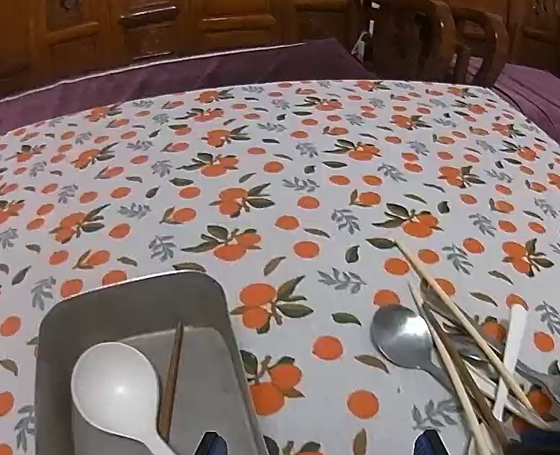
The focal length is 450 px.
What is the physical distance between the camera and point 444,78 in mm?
803

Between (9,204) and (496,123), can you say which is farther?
(496,123)

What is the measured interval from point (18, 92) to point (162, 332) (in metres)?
1.19

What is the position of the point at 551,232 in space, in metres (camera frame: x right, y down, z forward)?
(0.289, -0.008, 0.416)

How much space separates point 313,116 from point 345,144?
0.09 meters

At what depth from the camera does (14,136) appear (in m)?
0.60

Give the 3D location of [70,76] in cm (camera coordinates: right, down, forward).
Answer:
(-60.6, -46.8, 115.0)

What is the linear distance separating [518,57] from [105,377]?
163.1cm

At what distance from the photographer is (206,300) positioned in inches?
11.32

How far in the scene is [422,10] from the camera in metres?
0.81

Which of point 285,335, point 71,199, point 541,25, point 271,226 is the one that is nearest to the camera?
point 285,335

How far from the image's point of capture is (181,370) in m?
0.28

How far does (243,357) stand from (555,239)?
0.34 meters

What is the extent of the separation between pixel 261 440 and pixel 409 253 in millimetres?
213

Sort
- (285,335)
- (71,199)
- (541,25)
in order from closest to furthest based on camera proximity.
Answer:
(285,335), (71,199), (541,25)

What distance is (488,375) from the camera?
0.28 metres

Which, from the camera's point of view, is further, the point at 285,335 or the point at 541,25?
the point at 541,25

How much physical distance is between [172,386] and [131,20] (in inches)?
46.09

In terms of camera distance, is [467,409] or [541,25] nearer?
[467,409]

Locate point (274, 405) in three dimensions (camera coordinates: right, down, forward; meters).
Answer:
(-0.005, 0.112, 0.265)

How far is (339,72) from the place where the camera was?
1.07 m

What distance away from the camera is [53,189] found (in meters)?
0.47

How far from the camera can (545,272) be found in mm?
366
